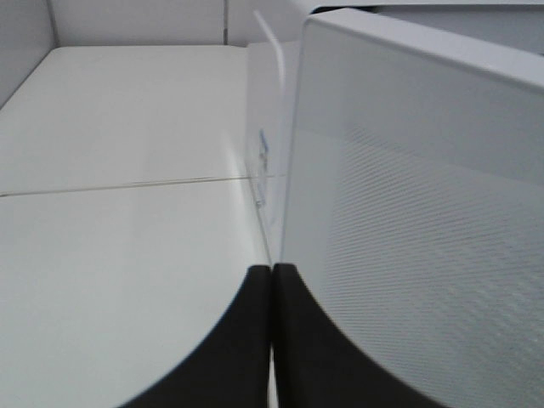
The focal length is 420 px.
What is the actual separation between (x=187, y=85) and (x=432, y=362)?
2.292ft

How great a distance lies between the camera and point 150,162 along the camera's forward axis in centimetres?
58.8

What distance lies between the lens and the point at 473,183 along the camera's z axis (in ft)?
0.61

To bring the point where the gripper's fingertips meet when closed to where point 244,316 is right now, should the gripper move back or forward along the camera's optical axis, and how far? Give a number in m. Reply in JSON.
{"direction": "back", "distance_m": 0.033}

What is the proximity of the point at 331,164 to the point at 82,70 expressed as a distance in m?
0.78

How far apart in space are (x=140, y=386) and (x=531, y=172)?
29.4 centimetres

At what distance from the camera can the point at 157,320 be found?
0.37 meters

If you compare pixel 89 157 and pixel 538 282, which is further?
pixel 89 157

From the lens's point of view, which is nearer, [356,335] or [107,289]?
[356,335]

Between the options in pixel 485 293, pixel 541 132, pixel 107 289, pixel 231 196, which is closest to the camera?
pixel 541 132

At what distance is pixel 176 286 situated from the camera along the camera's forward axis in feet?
1.31

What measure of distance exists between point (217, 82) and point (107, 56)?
11.72 inches

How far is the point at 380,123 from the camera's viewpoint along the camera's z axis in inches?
8.66

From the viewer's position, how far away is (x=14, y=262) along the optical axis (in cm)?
42.4

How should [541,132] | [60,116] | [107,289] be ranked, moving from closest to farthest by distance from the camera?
1. [541,132]
2. [107,289]
3. [60,116]

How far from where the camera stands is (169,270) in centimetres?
41.7

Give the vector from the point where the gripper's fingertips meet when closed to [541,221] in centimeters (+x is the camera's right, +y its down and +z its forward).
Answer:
(10.6, -1.8, 4.5)

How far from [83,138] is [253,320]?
621mm

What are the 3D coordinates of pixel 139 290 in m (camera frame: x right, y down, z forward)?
(-0.122, 0.098, 0.395)

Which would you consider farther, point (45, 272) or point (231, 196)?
point (231, 196)

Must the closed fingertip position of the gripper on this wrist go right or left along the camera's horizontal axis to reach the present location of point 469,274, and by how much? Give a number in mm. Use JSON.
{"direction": "right", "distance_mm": 94}

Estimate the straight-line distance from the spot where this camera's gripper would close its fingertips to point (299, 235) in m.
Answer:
0.19

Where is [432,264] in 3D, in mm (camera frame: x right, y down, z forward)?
(83, 41, 215)

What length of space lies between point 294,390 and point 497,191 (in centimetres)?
14.8

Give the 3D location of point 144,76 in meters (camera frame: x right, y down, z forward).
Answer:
(-0.253, -0.221, 0.851)

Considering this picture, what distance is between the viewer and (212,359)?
0.07 meters

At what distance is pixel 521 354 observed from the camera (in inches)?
7.36
